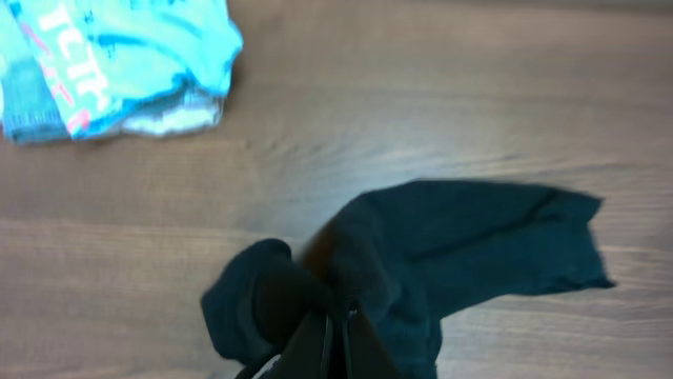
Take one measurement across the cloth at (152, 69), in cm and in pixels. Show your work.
Actual span ≈ 20.9 cm
Opposite edges: (43, 69), (230, 69)
Span in the image = 230 - 43 = 187 px
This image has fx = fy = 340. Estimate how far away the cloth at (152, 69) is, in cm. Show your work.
Distance from the camera = focal length · actual span / span in the image = 340 · 20.9 / 187 = 38.0 cm
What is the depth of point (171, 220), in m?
0.430
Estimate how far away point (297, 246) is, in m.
0.429
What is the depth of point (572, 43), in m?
0.520
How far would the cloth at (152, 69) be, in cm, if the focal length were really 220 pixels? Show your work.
Distance from the camera = focal length · actual span / span in the image = 220 · 20.9 / 187 = 24.6 cm
